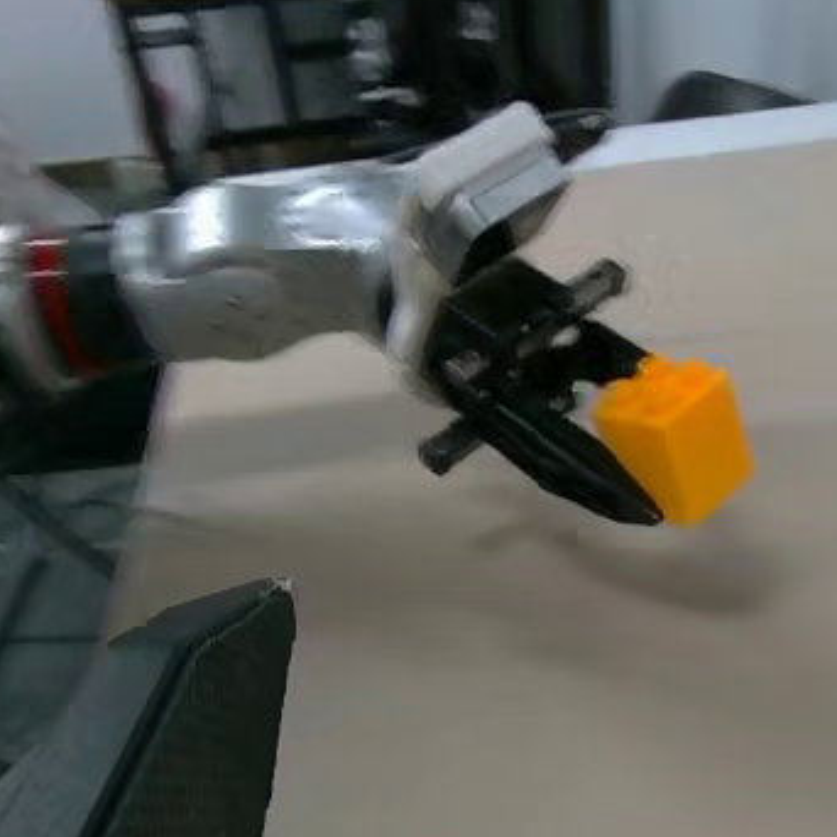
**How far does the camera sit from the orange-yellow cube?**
It's roughly 29.8 cm from the lens.

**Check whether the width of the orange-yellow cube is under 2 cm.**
Nope.

